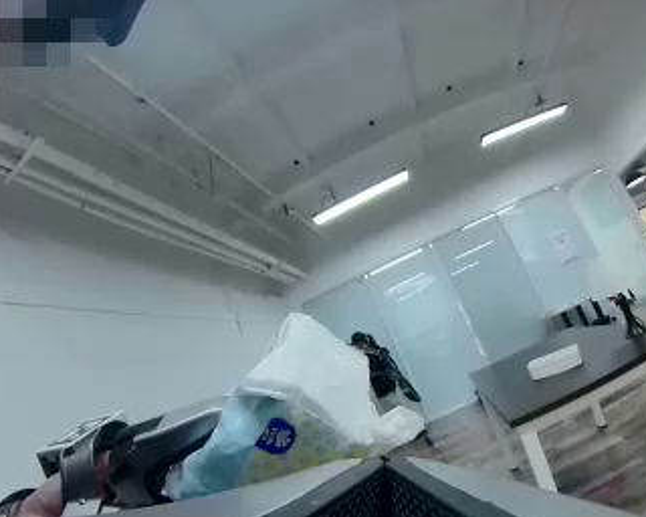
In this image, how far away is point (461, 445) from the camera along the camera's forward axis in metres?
2.316

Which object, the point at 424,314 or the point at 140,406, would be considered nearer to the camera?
the point at 140,406

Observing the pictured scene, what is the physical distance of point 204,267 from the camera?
3428 mm

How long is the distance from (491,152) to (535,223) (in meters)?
1.266

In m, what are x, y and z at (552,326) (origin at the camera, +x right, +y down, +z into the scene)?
(3.007, 0.827, 3.236)

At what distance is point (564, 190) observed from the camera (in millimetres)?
3554

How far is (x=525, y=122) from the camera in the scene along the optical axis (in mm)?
2867

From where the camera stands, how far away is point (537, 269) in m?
3.471

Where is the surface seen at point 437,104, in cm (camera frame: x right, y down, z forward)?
(132.6, -195.6, 346.6)

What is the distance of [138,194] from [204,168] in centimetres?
143.3

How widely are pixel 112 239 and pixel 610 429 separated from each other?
4.000 metres

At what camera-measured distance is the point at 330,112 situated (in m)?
3.287

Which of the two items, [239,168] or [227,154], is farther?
[227,154]

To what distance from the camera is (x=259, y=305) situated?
13.114ft

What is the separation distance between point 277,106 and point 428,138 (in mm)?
2073

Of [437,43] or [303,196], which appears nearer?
[437,43]

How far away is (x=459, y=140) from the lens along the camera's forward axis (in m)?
4.078
